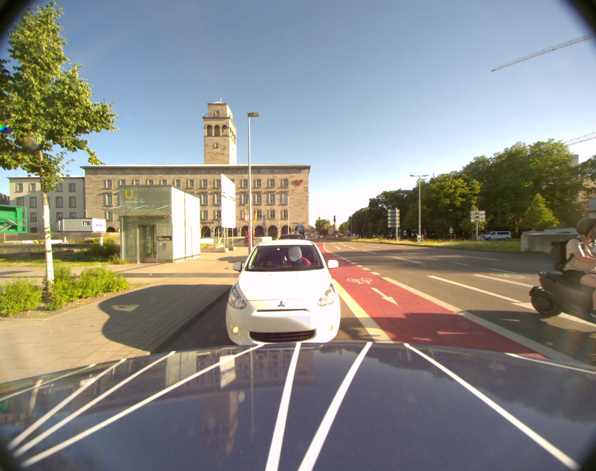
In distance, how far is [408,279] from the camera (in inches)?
293

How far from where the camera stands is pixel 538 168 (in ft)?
175

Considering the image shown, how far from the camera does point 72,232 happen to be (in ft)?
140

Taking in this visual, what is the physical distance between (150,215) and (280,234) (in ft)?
148

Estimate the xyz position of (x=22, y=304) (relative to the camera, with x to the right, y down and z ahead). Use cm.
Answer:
(-534, 129, 404)

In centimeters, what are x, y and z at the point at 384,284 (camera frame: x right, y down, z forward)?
(280, 152, 687)

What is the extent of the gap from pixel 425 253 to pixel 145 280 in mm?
17496

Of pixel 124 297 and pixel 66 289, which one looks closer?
pixel 66 289

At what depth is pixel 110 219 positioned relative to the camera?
181 ft

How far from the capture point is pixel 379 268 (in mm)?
9967

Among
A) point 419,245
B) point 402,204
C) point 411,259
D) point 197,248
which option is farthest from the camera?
point 402,204

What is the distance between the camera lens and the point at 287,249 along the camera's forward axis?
4.34m

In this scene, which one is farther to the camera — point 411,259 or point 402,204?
point 402,204

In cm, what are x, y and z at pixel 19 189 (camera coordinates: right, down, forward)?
(-7757, -1343, 5801)

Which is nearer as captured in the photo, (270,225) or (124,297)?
(124,297)

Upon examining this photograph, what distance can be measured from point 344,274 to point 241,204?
5120cm

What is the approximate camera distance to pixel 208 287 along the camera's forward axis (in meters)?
6.65

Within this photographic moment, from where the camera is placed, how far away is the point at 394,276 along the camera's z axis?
8085 mm

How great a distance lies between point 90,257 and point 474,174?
272 feet

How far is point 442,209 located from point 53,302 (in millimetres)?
64046

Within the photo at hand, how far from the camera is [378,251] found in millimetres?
18485

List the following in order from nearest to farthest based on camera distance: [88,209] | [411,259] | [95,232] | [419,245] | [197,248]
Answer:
[411,259] < [197,248] < [419,245] < [95,232] < [88,209]

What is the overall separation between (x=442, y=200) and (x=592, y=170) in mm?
34904
